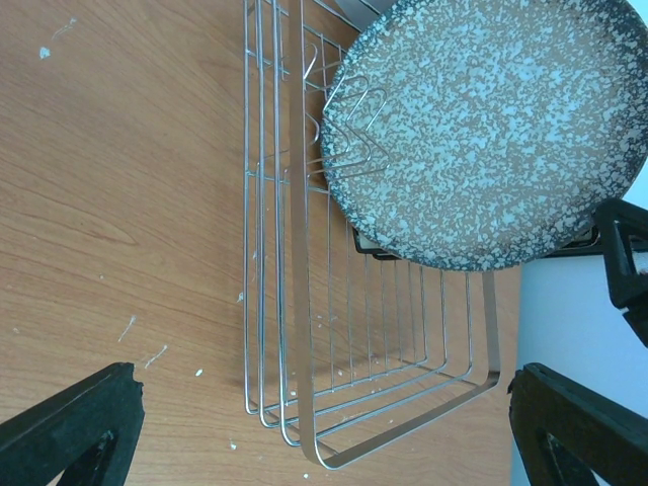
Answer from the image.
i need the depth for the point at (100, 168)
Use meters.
Around 0.269 m
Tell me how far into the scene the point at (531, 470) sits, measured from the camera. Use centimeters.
Around 8.4 cm
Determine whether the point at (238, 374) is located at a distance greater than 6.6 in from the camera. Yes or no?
Yes
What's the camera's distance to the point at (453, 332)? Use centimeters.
Around 62.3 cm
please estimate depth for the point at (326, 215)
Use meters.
Around 0.429 m
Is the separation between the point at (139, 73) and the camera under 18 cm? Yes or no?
No
